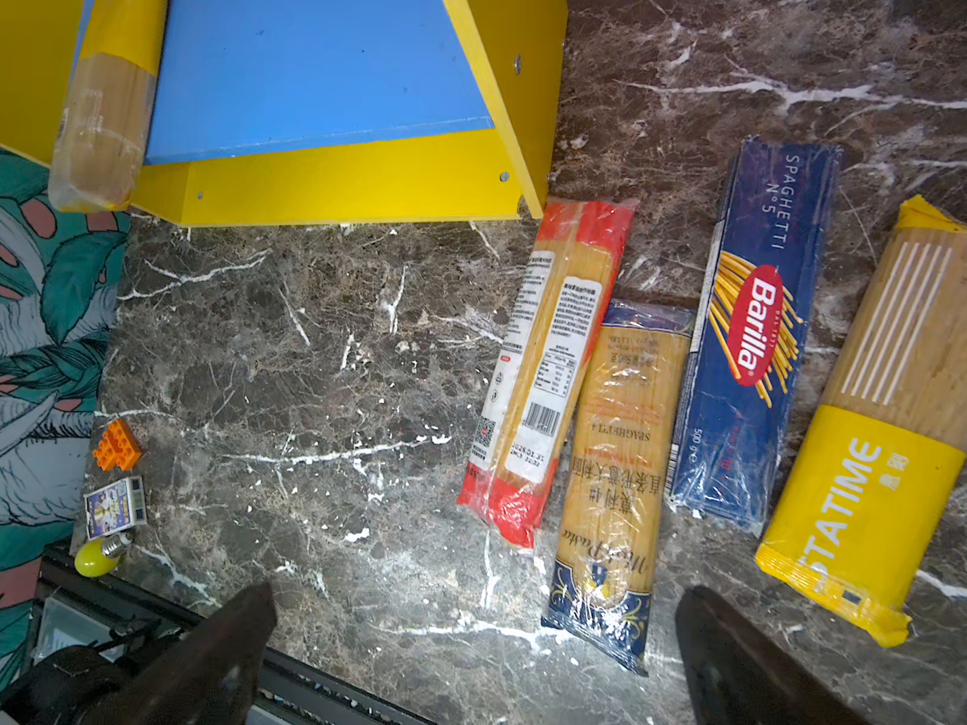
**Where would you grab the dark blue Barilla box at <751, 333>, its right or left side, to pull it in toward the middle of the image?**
left

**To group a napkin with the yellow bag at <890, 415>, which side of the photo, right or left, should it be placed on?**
right

